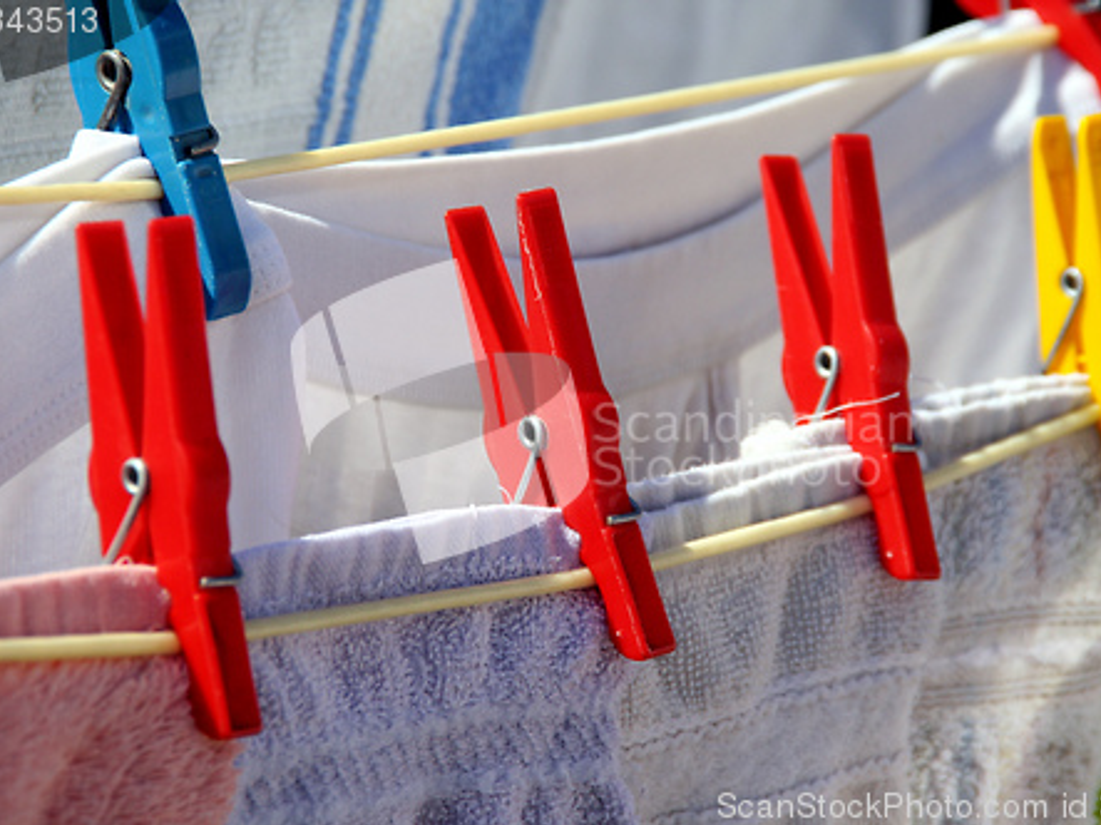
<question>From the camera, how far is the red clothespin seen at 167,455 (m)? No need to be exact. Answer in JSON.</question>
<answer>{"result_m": 0.28}</answer>
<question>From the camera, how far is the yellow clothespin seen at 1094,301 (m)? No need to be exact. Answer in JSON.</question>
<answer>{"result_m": 0.39}</answer>
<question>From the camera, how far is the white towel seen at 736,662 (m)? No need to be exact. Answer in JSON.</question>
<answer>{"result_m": 0.34}</answer>
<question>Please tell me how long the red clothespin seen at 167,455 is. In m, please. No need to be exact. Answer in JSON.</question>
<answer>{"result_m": 0.07}</answer>
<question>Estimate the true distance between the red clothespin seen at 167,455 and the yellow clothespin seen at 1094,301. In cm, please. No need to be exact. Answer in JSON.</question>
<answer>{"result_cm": 19}</answer>
